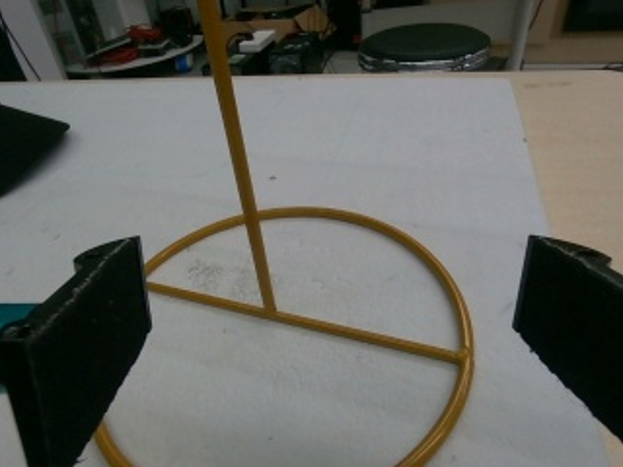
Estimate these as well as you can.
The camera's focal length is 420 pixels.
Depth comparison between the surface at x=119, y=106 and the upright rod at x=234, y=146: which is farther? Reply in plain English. Of the surface at x=119, y=106 and the upright rod at x=234, y=146, the one with the larger depth is the surface at x=119, y=106.
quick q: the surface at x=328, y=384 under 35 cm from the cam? yes
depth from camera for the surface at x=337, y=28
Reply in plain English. The surface at x=337, y=28 is at a depth of 229.3 cm.
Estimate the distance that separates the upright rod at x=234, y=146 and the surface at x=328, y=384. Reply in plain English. The surface at x=328, y=384 lies at a distance from the upright rod at x=234, y=146 of about 9.2 cm.
